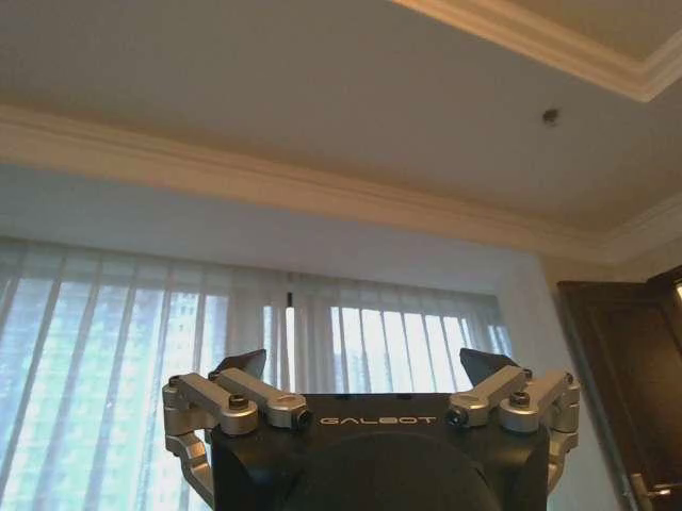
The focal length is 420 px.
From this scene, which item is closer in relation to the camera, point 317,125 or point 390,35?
point 390,35

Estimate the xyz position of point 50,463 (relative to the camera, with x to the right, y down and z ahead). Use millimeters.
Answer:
(-1299, 921, 1873)

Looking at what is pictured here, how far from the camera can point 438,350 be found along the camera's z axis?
2.956 metres

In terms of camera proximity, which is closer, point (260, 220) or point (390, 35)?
point (390, 35)

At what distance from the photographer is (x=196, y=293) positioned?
2493 mm

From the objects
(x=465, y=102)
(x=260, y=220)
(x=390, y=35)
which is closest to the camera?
(x=390, y=35)

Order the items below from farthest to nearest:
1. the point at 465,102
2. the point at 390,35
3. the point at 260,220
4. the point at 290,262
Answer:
the point at 290,262 → the point at 260,220 → the point at 465,102 → the point at 390,35

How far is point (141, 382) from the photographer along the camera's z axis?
2.165m

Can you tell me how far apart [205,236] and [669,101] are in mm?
2186

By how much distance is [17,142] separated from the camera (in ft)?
5.207

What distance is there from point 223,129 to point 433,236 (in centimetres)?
117.1

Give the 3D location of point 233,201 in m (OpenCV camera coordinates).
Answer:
(-0.471, -0.256, 1.863)

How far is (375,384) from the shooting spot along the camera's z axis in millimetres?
2629

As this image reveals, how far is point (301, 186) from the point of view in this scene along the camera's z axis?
2.004 metres

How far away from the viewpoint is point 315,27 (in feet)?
4.539

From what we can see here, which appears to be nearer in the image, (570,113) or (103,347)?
(570,113)

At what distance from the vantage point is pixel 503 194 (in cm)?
231.4

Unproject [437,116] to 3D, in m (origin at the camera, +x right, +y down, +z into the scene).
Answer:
(0.412, -0.605, 1.773)

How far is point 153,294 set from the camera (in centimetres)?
239.0

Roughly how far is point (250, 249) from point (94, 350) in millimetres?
948

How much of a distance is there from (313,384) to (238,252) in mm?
905

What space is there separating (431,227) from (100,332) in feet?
5.992

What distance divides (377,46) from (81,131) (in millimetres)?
1212
